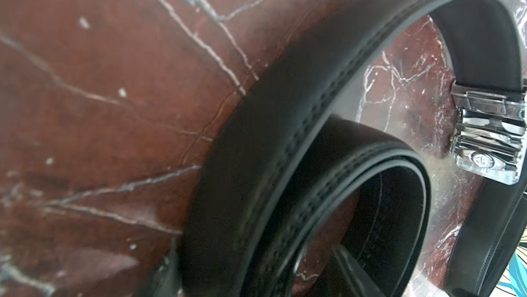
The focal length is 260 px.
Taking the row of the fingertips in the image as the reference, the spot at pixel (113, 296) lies below it.
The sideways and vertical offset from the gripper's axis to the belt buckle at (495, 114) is 17.1 centimetres right and 0.2 centimetres up.
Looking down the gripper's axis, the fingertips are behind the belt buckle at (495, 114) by 10.0 centimetres.
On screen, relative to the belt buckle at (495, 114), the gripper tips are lower.
